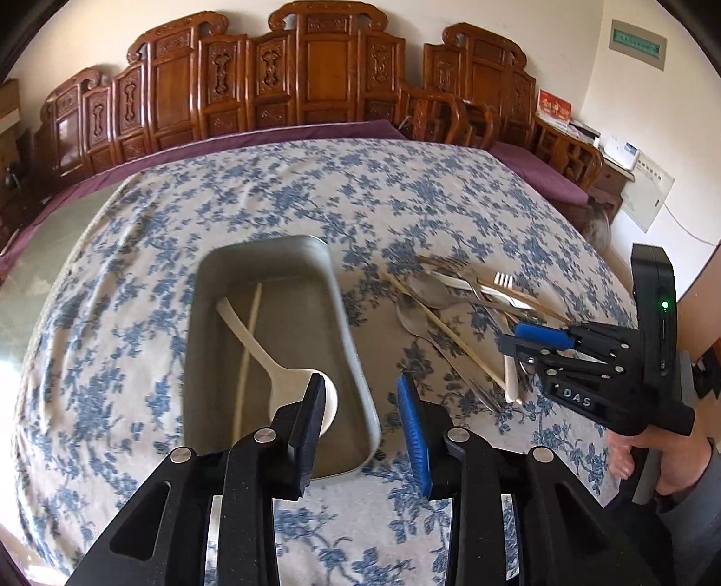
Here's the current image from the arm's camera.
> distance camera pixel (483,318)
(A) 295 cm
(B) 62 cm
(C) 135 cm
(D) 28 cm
D
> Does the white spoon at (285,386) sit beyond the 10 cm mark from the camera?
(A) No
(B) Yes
B
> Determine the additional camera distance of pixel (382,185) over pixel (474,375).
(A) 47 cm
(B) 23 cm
B
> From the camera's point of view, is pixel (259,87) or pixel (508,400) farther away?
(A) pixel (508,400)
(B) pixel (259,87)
B
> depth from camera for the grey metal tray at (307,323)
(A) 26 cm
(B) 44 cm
A
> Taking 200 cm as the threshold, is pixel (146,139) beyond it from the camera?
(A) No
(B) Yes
A
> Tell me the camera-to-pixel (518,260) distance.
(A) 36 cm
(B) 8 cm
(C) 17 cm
A
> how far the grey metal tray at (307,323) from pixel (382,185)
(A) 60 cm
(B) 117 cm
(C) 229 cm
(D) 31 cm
D
